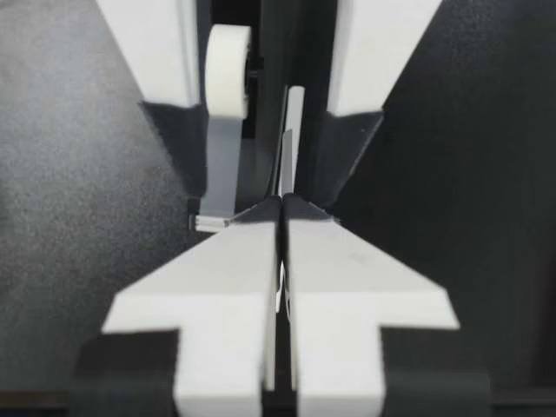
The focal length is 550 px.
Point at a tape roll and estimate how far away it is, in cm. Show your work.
Position in the image: (228, 39)
Edges: (225, 117), (229, 25)
Span in the image = sqrt((229 - 225)**2 + (117 - 25)**2) = 92 px
Actual span ~ 4.9 cm
Distance = focal length * actual span / span in the image = 550 * 4.9 / 92 = 29.3 cm
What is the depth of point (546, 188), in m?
0.354
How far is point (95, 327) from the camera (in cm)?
38.1
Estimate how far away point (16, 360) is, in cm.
38.7
